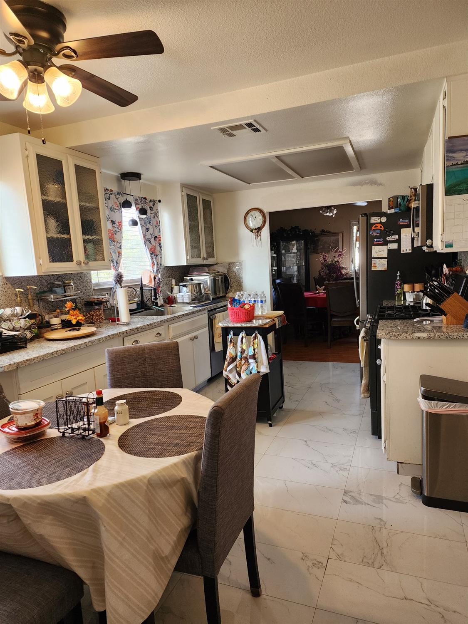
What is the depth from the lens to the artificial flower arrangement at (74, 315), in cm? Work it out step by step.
Edge pixels: (65, 304), (81, 325)
Physical span across the view ~ 22.1 cm
Span in pixels = sqrt((81 - 65)**2 + (325 - 304)**2) = 26 px
Focal length ~ 410 px
Depth = focal length * physical span / span in pixels = 410 * 22.1 / 26 = 348.5 cm
